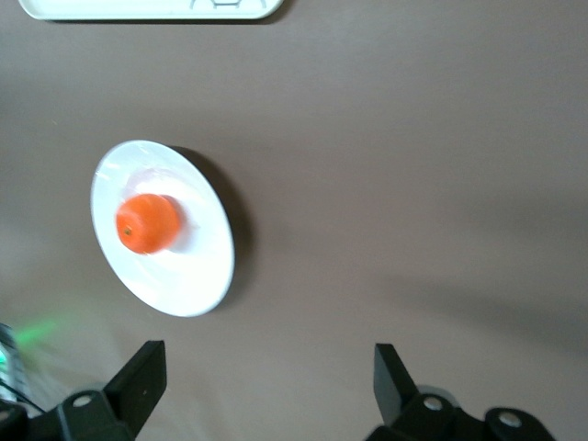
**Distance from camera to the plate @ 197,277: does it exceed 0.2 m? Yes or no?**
yes

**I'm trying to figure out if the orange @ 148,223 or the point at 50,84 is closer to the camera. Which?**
the orange @ 148,223

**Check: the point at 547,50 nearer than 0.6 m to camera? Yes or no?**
yes

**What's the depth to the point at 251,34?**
0.345 m

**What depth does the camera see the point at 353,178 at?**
0.344 m

